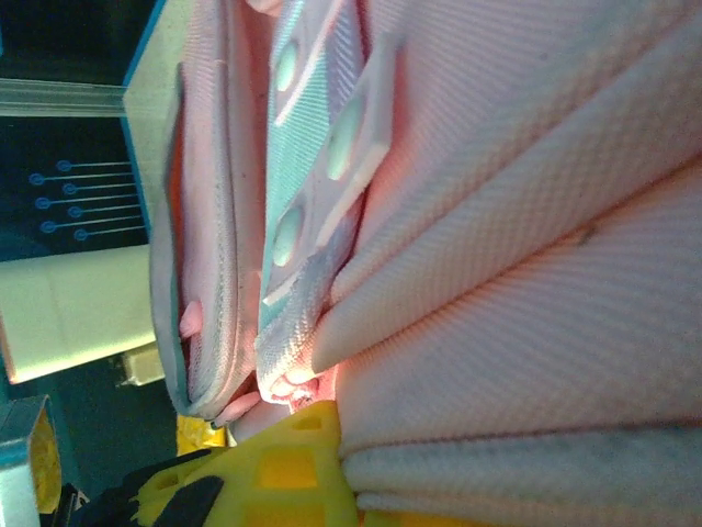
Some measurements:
Is pixel (35, 240) more remote from the camera than pixel (32, 291)? -> Yes
Does the camera see pixel (142, 345) at a greater distance than pixel (60, 460)? -> No
camera to pixel (316, 413) distance pls -> Somewhere near 0.082 m.
How far is pixel (2, 194) from me, looking through this camera? -> Pixel (2, 194) sits about 0.617 m away.
